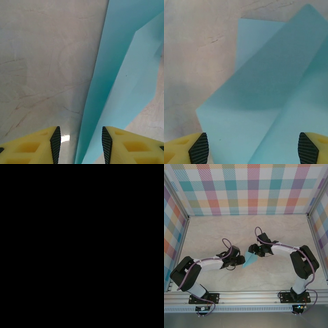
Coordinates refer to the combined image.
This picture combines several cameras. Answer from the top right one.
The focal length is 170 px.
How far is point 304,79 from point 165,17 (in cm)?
16.7

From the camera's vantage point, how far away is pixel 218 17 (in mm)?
145

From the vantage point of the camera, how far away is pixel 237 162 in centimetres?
17.4

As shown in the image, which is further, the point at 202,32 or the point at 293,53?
the point at 202,32

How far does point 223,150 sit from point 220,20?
0.131 metres

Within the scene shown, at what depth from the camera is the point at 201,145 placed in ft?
0.276

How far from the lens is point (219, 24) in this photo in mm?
146

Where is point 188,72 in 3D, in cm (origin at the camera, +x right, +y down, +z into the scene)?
(-6.3, -1.1, 18.9)

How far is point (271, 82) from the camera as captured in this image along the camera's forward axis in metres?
0.126

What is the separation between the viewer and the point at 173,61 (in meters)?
0.202

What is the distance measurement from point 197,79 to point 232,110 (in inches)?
2.10

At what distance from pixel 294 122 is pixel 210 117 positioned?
9.5 centimetres

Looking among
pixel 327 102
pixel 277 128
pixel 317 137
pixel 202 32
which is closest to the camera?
pixel 317 137

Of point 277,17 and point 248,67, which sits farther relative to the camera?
point 248,67

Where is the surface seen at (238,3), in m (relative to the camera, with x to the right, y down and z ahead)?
(-0.006, -0.060, 0.129)

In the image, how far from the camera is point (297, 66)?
11.1 cm

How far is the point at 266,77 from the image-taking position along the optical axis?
12.8cm
